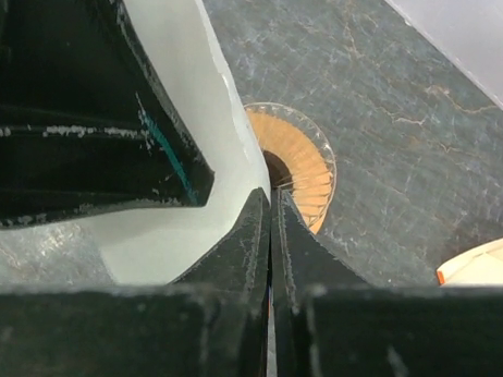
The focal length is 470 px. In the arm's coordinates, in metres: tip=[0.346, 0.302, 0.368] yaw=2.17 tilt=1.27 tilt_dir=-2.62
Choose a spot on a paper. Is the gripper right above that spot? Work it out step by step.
Paper: pixel (188, 78)
Where the gripper would land: (189, 290)
Error right in the image: about -0.028 m
Error up in the image: about 0.041 m
Image right, in the arm's axes = (cos(yaw), sin(yaw)) = (cos(2.17), sin(2.17)) = (-0.564, 0.826)
Image up, in the arm's axes = (-sin(yaw), cos(yaw)) = (-0.826, -0.564)
Move = error right * image right + error up * image up = -0.028 * (-0.564, 0.826) + 0.041 * (-0.826, -0.564) = (-0.018, -0.046) m
New position = tip + move = (0.346, 0.302) + (-0.018, -0.046) = (0.328, 0.256) m
Length of the move = sqrt((-0.018)^2 + (-0.046)^2) = 0.049 m
Lined up (within 0.02 m)? 0.049 >= 0.02, so no
